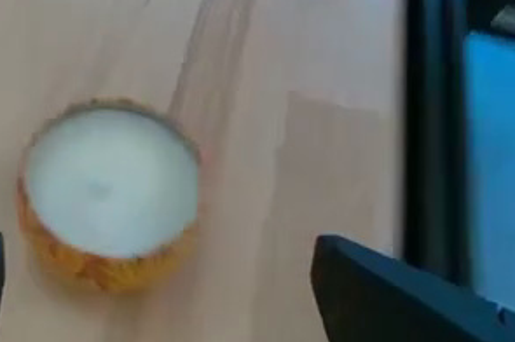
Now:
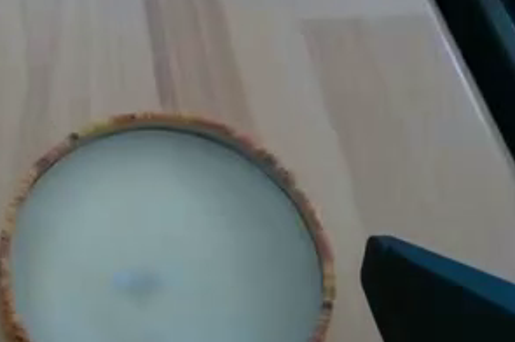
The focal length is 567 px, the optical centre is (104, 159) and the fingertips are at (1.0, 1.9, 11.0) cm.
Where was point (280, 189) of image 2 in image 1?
[197, 166]
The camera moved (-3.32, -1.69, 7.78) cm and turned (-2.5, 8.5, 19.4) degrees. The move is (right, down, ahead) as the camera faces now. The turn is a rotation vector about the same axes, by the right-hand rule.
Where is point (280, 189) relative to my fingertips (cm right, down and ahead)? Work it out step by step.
Same point in image 1: (197, 166)
Lens distortion: small
Without the rotation = (197, 166) rotated by (2.5, -8.5, -19.4) degrees = (107, 125)
Parallax in x = 107 - 280 = -173 px
Pixels from centre = 107 - 104 = 3 px
Depth = (focal length * move right - pixels from centre * move ahead) / parallax = (567 * (-3.32) - 3 * 7.78) / (-173) = (-1882.44 - 23.34) / (-173) = -1905.78 / (-173) = 11.0 cm
Right of the camera = (x - centre x) * depth / focal length = (280 - 104) * 11.0 / 567 = 3.4 cm
Down from the camera = (y - centre y) * depth / focal length = (189 - 159) * 11.0 / 567 = 0.6 cm
From the fingertips = (right, down, depth) - fingertips = (3.4, 0.6, 11.0) - (1.0, 1.9, 11.0) = (2.4, -1.3, 0.0) cm
If I closed now, would that point be between the fingertips? maybe
